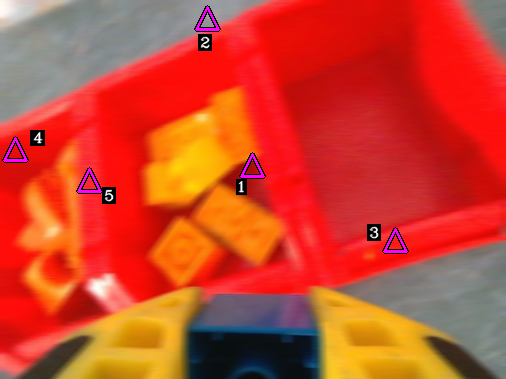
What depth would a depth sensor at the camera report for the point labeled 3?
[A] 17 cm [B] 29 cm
[A] 17 cm
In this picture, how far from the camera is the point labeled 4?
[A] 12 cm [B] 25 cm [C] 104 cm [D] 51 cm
[B] 25 cm
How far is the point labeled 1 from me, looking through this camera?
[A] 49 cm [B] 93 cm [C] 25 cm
[C] 25 cm
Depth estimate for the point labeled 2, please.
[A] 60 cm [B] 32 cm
[B] 32 cm
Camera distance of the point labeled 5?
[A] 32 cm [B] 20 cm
[B] 20 cm
